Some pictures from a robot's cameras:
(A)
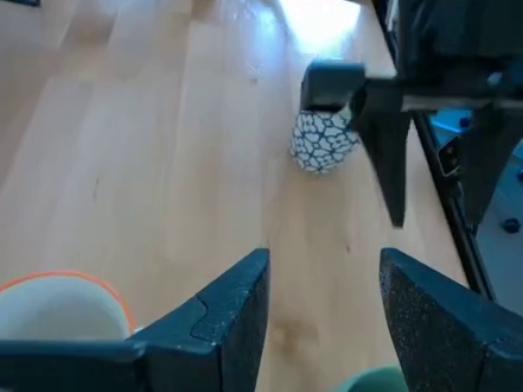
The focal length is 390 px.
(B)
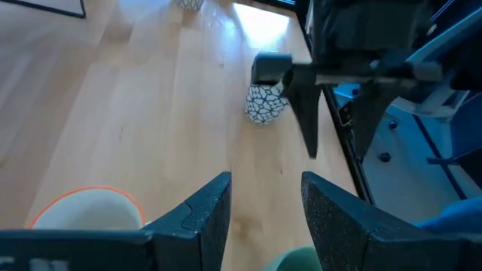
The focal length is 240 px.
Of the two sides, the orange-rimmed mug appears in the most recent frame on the left.
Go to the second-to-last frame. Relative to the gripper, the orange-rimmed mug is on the left.
